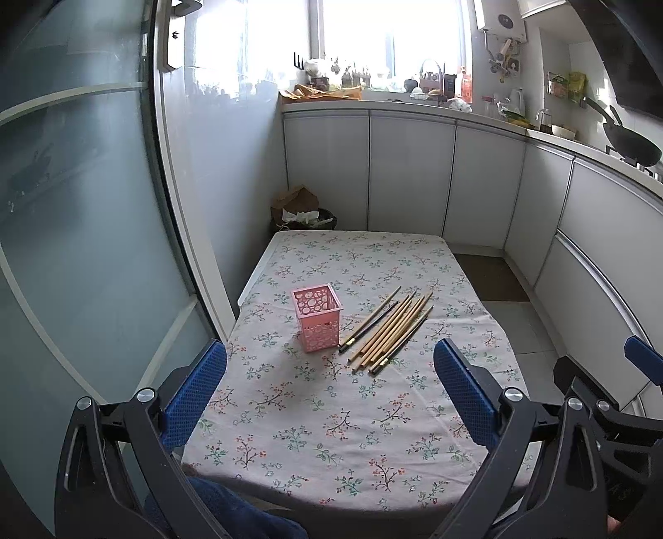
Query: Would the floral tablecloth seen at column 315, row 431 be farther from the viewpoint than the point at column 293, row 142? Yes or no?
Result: no
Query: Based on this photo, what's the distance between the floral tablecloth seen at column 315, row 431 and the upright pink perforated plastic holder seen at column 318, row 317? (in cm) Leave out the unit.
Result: 18.8
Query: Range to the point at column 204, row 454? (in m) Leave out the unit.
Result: 0.276
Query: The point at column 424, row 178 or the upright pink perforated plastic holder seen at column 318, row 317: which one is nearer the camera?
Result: upright pink perforated plastic holder seen at column 318, row 317
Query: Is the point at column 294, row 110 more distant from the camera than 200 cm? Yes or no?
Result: no
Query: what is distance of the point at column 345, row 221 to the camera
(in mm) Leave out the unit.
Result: 1276
